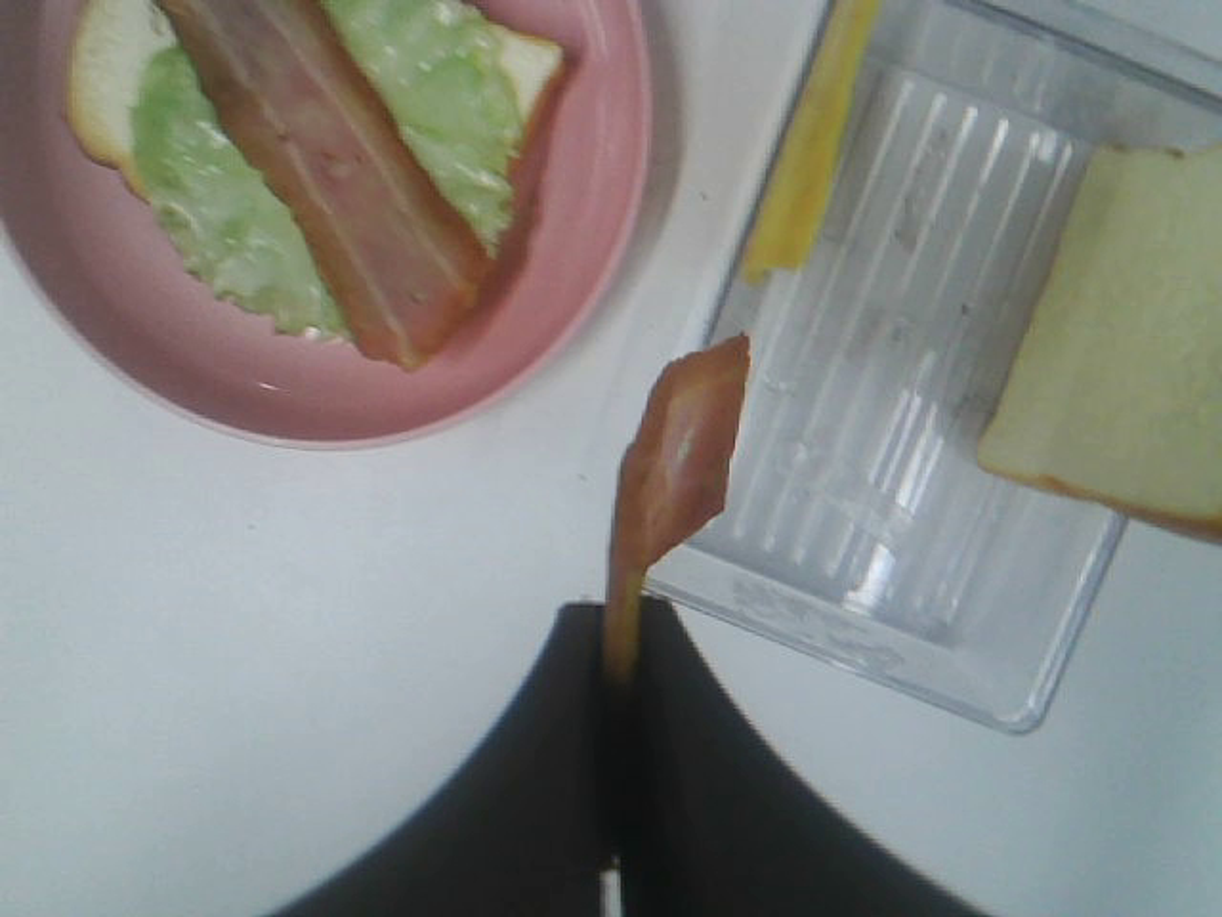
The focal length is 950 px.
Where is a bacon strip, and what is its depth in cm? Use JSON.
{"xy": [401, 262], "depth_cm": 28.7}
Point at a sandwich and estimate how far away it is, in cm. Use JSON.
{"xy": [325, 151], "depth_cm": 28.3}
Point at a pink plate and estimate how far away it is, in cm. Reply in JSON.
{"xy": [90, 243], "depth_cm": 30.4}
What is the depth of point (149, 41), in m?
0.283
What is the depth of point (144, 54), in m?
0.283
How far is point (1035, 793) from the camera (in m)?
0.337
